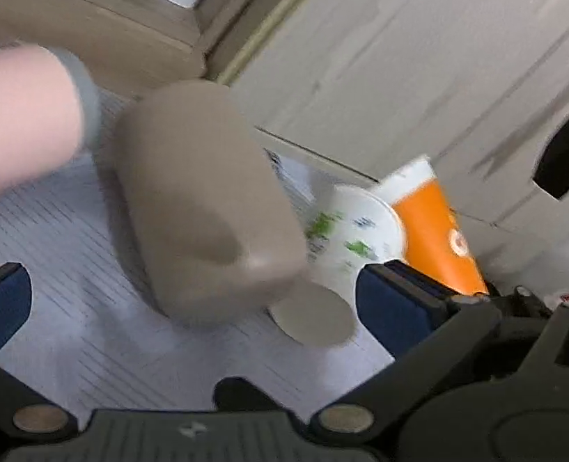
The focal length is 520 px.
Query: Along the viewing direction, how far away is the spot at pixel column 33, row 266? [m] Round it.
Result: approx. 0.21 m
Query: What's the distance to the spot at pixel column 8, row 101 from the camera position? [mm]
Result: approx. 179 mm
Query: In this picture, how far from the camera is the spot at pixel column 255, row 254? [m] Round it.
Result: approx. 0.22 m
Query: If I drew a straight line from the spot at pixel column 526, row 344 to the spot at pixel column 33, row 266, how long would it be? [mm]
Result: approx. 197 mm
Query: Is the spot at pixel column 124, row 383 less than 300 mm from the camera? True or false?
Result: true
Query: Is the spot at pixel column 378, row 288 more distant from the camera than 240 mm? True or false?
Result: false
